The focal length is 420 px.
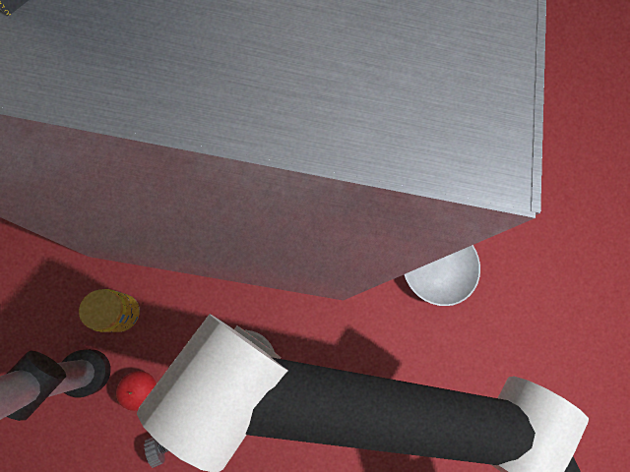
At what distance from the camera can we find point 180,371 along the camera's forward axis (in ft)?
1.153

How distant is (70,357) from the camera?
2.377 feet

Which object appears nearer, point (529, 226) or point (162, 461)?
point (162, 461)

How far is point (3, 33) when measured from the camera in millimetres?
233

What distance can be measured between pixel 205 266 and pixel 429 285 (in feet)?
1.481

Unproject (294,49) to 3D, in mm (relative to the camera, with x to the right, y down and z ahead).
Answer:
(-12, -112, 253)

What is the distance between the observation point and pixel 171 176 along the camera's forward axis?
0.276m

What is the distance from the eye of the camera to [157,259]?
67.9 cm

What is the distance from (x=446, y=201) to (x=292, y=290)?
1.942ft

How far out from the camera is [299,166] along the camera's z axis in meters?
0.236

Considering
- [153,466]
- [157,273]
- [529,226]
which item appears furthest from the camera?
[529,226]

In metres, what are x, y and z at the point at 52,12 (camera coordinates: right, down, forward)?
(-0.149, -0.127, 0.240)

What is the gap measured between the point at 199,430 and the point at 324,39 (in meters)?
0.298

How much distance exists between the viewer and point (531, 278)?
895 millimetres

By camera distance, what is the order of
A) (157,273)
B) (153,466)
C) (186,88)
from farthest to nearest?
(157,273), (153,466), (186,88)

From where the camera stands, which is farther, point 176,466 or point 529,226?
point 529,226

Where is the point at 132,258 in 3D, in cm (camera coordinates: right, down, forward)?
(-30.9, 3.8, 71.6)

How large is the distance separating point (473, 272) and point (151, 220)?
65.3 centimetres

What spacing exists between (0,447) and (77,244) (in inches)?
15.10

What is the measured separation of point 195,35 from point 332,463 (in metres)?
0.751

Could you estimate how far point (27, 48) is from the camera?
23.3 cm

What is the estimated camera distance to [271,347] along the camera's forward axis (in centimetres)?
76.9

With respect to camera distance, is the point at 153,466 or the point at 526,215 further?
the point at 153,466
